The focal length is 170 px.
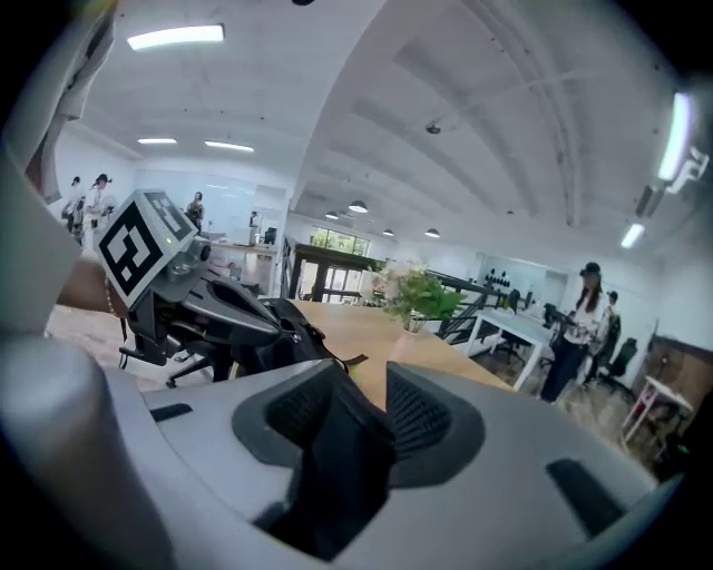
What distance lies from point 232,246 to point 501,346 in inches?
180.06

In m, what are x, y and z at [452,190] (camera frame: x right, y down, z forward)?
(2.804, -2.690, 4.275)

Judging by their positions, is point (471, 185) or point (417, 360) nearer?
point (417, 360)

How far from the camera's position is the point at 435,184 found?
13.916ft

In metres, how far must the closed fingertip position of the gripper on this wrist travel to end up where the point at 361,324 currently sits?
0.603

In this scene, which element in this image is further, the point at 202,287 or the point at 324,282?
the point at 324,282

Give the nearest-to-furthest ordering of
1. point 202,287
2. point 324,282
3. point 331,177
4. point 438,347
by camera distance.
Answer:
point 202,287 < point 438,347 < point 324,282 < point 331,177

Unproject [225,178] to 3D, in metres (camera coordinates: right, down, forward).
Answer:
(-3.963, -3.047, 3.745)

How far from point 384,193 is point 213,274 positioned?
19.881ft

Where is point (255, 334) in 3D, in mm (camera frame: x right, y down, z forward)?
(-102, 53, 147)

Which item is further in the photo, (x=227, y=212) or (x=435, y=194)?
(x=435, y=194)

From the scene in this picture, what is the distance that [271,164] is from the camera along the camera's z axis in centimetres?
385.5

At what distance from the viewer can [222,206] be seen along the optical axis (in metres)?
3.908

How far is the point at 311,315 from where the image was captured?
2.162 feet

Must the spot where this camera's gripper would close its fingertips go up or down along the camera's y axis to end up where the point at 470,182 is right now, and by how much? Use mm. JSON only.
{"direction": "up", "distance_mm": 2662}

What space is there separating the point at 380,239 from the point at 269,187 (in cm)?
418.1

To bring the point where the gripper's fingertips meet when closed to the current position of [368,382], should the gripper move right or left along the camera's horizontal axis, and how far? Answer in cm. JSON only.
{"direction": "right", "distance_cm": 3.0}

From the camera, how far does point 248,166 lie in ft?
12.188

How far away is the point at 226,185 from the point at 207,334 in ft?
19.770

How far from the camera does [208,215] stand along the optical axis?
3789mm

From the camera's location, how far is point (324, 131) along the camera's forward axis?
1.303m

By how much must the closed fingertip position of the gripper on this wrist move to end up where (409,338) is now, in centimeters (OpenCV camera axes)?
(14.1, 10.1, 31.4)

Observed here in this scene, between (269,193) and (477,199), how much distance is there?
646.2 cm

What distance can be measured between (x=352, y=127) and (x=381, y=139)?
677 millimetres

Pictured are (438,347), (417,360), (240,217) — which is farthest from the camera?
(240,217)

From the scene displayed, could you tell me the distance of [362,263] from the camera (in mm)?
988

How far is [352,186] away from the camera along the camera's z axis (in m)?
5.212
